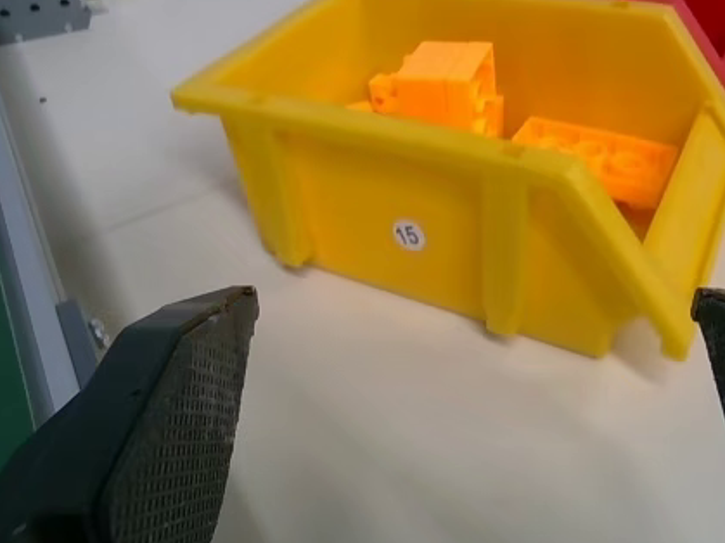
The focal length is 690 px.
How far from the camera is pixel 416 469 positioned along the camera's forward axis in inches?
7.65

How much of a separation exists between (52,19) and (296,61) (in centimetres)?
28.9

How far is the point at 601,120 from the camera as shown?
26.3cm

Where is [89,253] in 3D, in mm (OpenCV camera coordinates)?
(-112, -8, 290)

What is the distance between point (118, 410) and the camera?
0.067 m

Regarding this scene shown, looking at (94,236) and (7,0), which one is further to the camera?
(7,0)

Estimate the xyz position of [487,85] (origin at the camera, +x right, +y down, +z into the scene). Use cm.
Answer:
(4.8, -7.2, 26.0)

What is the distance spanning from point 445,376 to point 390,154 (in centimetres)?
7.2

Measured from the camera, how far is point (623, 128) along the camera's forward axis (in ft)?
0.850

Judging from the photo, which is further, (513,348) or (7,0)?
(7,0)

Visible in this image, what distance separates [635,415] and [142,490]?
16.6cm

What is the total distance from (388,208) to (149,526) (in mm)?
160

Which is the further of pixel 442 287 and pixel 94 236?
pixel 94 236

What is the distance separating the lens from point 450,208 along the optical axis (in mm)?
201

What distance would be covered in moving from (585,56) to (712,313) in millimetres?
181

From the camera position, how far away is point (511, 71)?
0.273 metres

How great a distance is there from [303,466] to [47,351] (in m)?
0.081

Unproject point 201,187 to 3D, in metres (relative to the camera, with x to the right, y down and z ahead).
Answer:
(-0.073, -0.038, 0.317)

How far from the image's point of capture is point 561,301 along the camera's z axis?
0.204 meters

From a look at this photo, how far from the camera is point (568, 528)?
0.571ft

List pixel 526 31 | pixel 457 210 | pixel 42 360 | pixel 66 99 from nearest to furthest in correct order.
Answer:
pixel 42 360
pixel 457 210
pixel 526 31
pixel 66 99

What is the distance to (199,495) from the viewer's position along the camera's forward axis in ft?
0.259

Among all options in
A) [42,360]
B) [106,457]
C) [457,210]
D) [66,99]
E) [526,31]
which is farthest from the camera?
[66,99]
